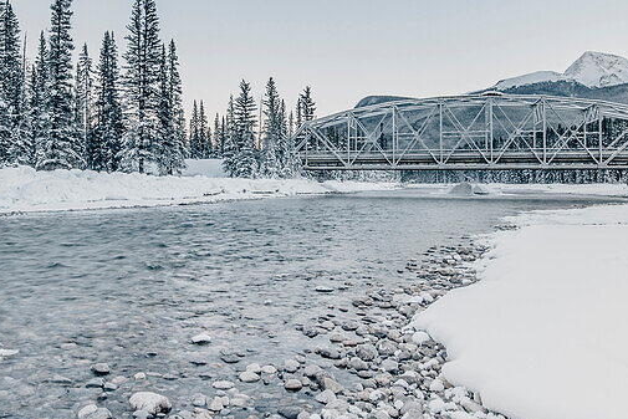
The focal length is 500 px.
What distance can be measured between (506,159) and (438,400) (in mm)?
65506

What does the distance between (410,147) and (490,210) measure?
42.6 meters

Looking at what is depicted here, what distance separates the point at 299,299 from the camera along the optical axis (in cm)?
820

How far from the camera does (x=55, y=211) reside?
2138 centimetres

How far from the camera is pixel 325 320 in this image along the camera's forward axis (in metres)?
7.02

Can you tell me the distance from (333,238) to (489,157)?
2014 inches

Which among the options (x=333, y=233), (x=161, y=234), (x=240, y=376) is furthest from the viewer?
(x=333, y=233)

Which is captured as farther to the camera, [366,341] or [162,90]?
[162,90]

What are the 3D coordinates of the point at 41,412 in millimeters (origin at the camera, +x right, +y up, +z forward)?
(-2195, -1614, 3842)

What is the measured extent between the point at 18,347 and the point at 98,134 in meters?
41.8

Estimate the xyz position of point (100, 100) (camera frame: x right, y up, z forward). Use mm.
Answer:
(-19781, 10086, 42486)

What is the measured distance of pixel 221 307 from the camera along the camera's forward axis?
7.38 metres

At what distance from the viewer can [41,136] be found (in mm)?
41206

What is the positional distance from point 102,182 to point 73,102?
626 inches

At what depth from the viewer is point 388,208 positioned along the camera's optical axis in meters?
36.7

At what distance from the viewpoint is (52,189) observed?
2355cm

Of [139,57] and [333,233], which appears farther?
[139,57]

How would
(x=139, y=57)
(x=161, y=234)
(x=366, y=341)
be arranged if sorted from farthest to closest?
(x=139, y=57), (x=161, y=234), (x=366, y=341)

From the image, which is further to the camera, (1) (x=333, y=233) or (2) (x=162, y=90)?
(2) (x=162, y=90)

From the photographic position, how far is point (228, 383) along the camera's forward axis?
15.5 ft

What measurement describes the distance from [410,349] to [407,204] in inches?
1450

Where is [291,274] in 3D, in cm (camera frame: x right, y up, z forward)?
(-56, -123, 1027)

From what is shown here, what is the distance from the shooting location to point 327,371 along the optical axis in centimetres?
521
